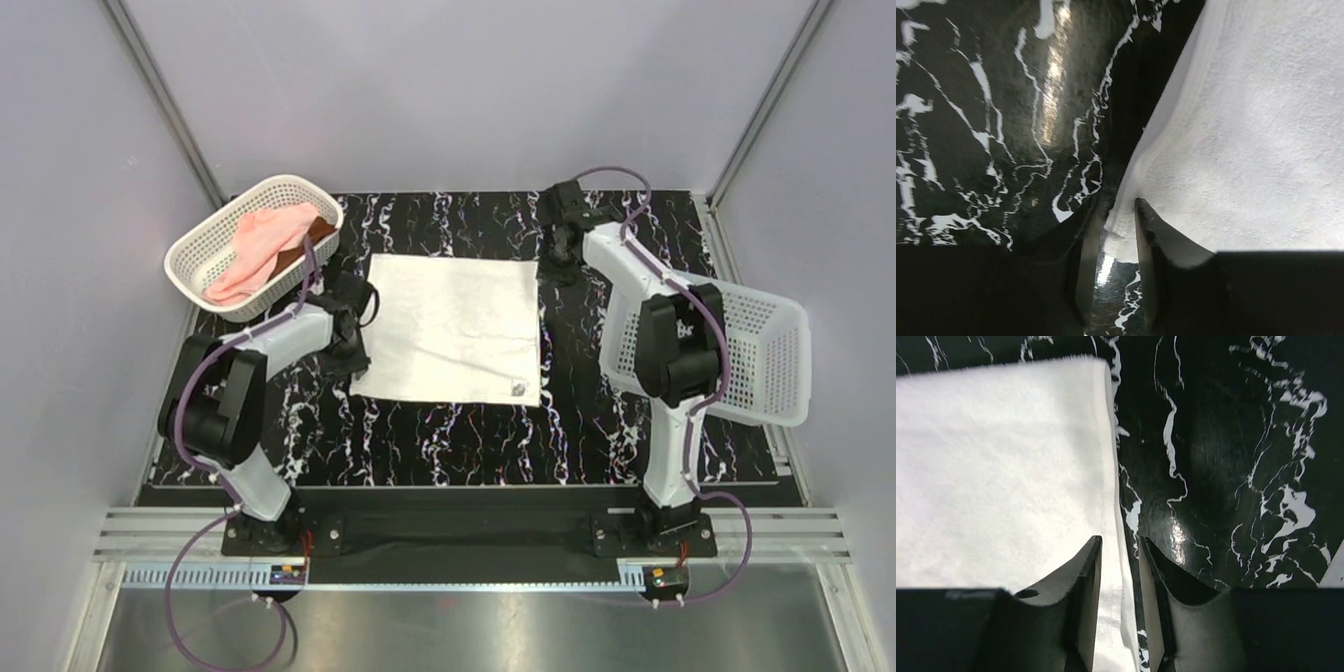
The approach depth from the fingertips to the towel at column 1001, row 462 is about 9cm.
Relative to my fingers, the towel at column 1001, row 462 is on my left.
